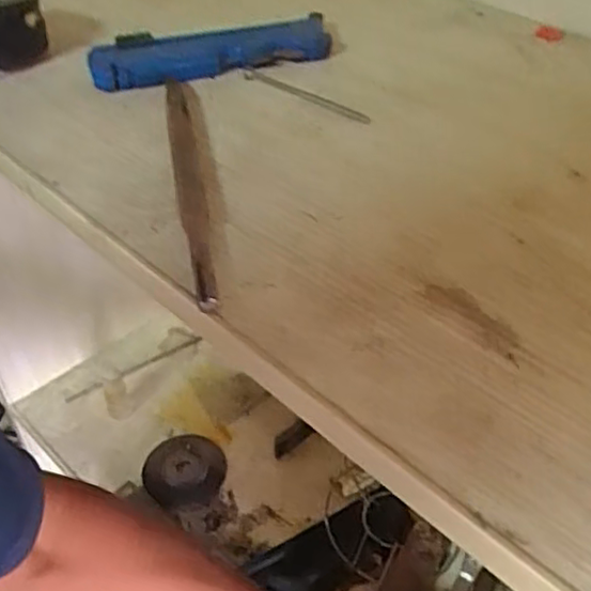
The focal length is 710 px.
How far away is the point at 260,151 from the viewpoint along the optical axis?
428 millimetres

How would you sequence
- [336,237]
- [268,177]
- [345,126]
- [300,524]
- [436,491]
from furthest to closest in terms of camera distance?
[300,524] → [345,126] → [268,177] → [336,237] → [436,491]

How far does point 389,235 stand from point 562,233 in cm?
8.9

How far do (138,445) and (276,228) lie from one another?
51.9 cm

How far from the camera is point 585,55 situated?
20.93 inches

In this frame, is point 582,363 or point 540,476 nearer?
point 540,476

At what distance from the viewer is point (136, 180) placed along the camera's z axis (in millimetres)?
401

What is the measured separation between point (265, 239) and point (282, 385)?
0.301ft

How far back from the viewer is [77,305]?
2.936 ft

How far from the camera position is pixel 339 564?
68.8 centimetres

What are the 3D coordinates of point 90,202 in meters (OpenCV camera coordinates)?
(-0.111, -0.050, 0.386)

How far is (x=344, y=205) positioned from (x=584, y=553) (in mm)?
213

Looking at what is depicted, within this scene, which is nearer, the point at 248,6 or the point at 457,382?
the point at 457,382

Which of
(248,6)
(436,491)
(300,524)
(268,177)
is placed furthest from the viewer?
(300,524)

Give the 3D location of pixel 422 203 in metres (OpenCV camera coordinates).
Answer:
(0.069, -0.050, 0.385)

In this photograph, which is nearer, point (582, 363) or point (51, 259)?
point (582, 363)

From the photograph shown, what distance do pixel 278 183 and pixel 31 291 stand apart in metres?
0.58

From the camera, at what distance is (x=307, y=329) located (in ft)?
1.03

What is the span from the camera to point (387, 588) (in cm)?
66.7

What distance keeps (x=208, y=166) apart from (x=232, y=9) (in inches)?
10.69

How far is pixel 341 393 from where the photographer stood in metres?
0.28

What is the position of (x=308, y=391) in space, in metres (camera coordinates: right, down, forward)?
(0.005, 0.039, 0.287)

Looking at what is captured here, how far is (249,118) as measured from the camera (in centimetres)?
45.7
